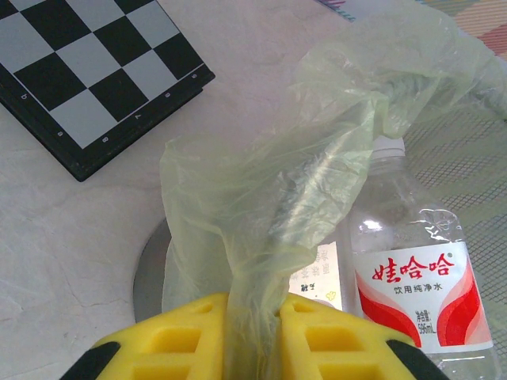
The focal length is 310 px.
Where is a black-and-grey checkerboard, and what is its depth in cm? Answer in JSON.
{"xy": [96, 70], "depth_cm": 29.2}
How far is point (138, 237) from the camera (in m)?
0.33
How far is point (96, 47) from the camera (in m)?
0.29
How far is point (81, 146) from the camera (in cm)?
28.0
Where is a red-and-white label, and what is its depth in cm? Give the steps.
Position in the image: (420, 292)
Edges: (362, 308), (478, 294)
Size in the image = √((478 − 362)² + (308 − 294)²) = 117 px
Real size ≈ 5.3 cm
Depth = focal length × real size ÷ size in the image = 310 × 5.3 ÷ 117 = 14.0 cm
